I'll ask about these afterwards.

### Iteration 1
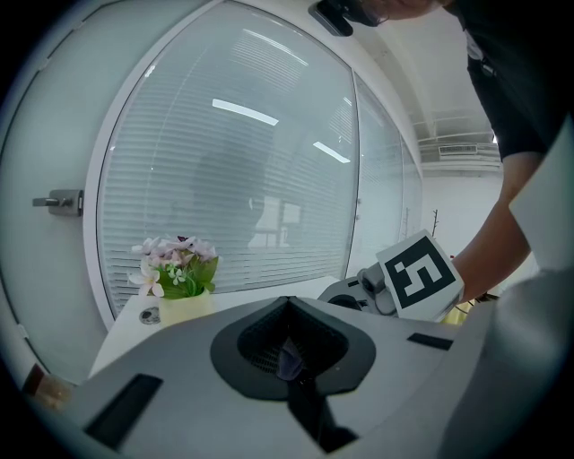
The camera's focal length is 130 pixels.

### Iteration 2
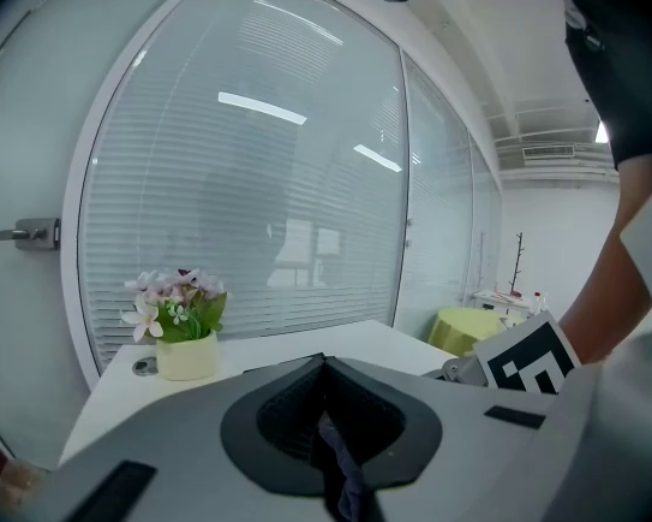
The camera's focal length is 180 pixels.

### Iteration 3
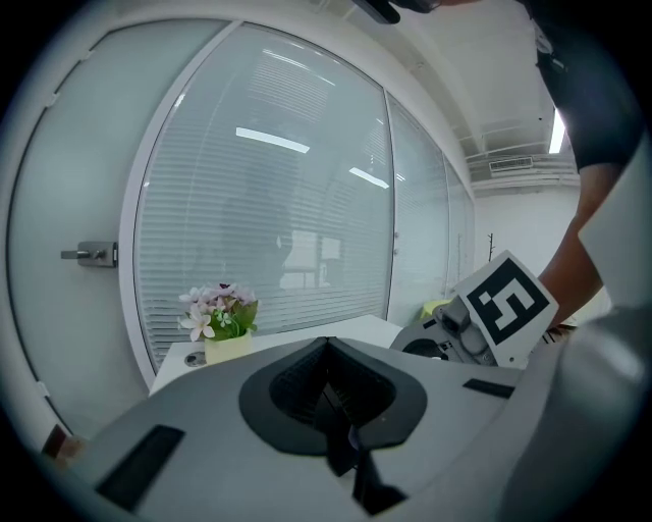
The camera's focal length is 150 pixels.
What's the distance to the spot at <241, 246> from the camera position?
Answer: 0.444 m
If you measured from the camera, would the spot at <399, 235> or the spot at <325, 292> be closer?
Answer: the spot at <325, 292>
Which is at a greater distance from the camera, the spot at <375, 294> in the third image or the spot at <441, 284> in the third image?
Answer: the spot at <441, 284> in the third image
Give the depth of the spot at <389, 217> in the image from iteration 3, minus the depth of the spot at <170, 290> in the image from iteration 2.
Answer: 0.535 m
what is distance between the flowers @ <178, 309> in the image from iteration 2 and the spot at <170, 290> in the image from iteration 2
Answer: 0.058 m
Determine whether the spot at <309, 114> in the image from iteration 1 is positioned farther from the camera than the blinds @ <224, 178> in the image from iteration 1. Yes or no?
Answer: yes
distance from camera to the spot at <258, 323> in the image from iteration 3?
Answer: 0.478 m
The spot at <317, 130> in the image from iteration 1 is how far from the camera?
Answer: 0.535 m
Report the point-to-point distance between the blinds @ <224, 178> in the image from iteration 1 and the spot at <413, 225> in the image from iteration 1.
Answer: 2.610 m
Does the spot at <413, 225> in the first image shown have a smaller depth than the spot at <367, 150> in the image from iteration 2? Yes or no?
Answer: no
